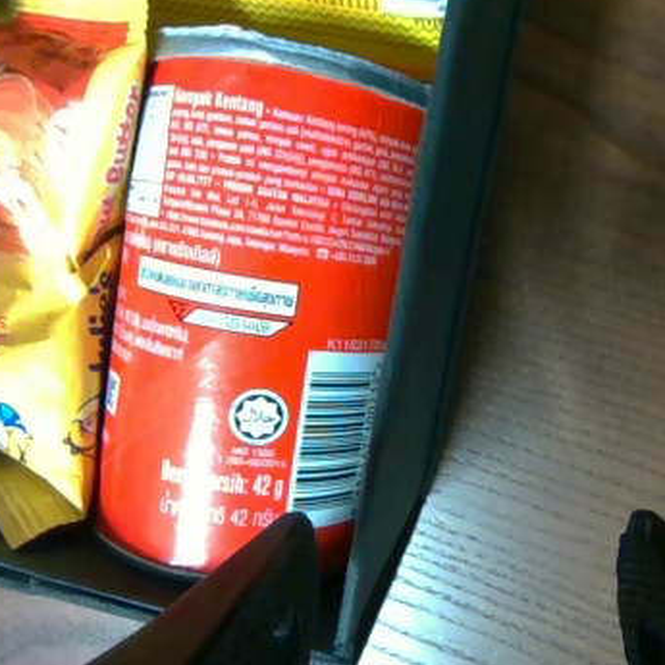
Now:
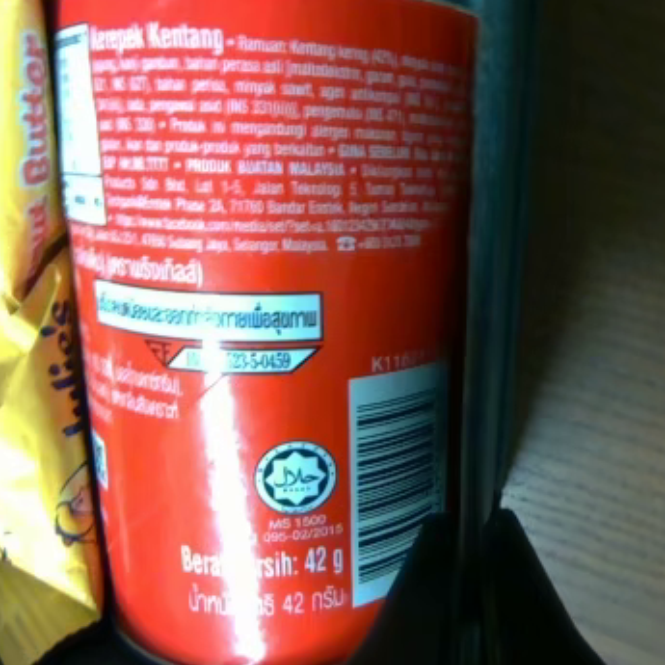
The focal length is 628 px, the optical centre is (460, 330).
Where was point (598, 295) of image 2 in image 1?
[483, 377]
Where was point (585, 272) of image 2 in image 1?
[472, 358]
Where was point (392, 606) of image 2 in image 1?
on the gripper
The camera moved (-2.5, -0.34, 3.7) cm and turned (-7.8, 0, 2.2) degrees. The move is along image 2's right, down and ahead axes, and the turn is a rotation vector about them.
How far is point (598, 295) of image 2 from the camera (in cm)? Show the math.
Same point in image 1: (483, 377)
Lens distortion: small
With the camera's turn undone = (483, 377) rotated by (7.8, 0, -2.2) degrees = (483, 290)
Shift in x = 483 - 598 = -115 px
Pixels from centre = 483 - 460 = 23 px
Depth = (focal length * move right - pixels from centre * move ahead) / shift = (628 * (-2.5) - 23 * 3.7) / (-115) = (-1570 - 85.1) / (-115) = -1655.1 / (-115) = 14.4 cm
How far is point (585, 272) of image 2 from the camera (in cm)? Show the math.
Same point in image 1: (472, 358)
Lens distortion: small
With the camera's turn undone = (472, 358) rotated by (7.8, 0, -2.2) degrees = (471, 272)
Shift in x = 471 - 585 = -114 px
Pixels from centre = 471 - 460 = 11 px
Depth = (focal length * move right - pixels from centre * move ahead) / shift = (628 * (-2.5) - 11 * 3.7) / (-114) = (-1570 - 40.7) / (-114) = -1610.7 / (-114) = 14.1 cm
